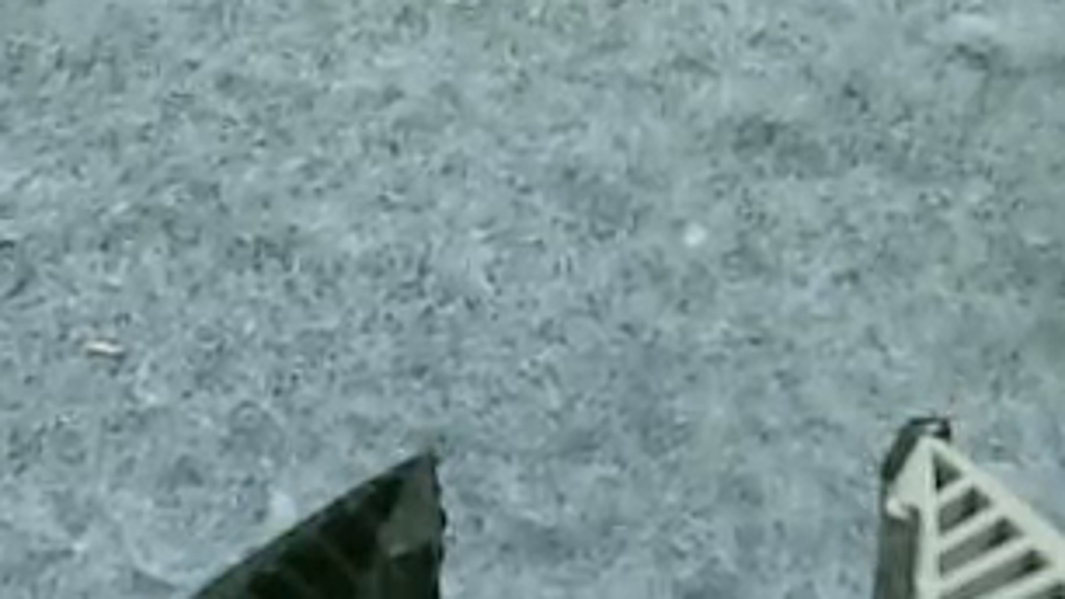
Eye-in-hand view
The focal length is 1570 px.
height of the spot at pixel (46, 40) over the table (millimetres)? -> 0mm
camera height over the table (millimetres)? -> 167mm
